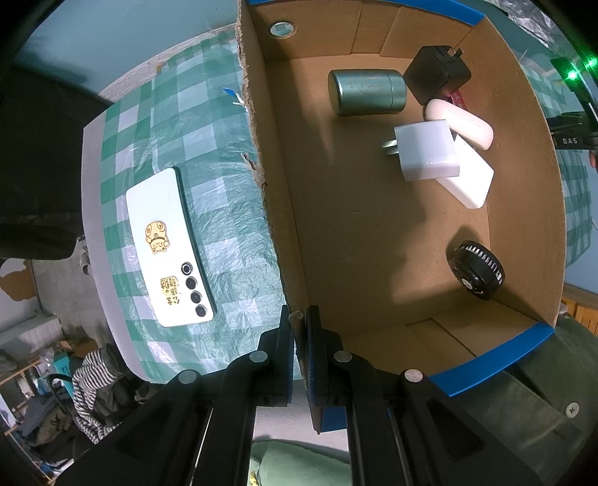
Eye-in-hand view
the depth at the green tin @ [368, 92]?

6 in

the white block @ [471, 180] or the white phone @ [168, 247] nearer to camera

the white block

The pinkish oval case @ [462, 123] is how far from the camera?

6 in

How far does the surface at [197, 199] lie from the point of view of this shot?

8 in

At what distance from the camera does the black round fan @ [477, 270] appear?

6 in

